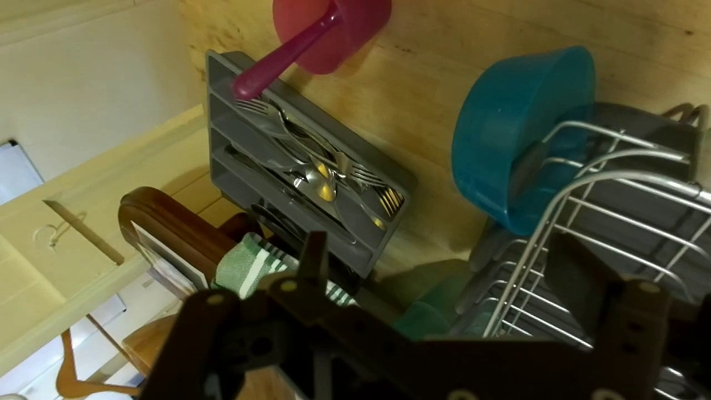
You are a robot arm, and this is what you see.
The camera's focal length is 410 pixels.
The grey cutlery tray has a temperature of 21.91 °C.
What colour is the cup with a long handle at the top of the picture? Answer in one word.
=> Pink
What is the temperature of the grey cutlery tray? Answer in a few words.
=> 21.91 °C
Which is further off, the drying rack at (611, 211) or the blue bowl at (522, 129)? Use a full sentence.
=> Between the blue bowl at (522, 129) and the drying rack at (611, 211), the one that lies farther from the camera is the drying rack.
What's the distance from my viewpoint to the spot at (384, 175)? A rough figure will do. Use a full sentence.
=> Relative to the camera, the spot at (384, 175) sits at a depth of 45 cm.
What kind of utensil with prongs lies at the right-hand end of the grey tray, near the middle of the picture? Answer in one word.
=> Fork
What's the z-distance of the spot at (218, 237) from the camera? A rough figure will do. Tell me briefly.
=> The depth of the spot at (218, 237) is 59 cm.
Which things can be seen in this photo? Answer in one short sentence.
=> There is a grey cutlery tray with forks and spoons, a pink cup with a handle, a blue bowl, a wire dish rack and a green and white striped cloth.
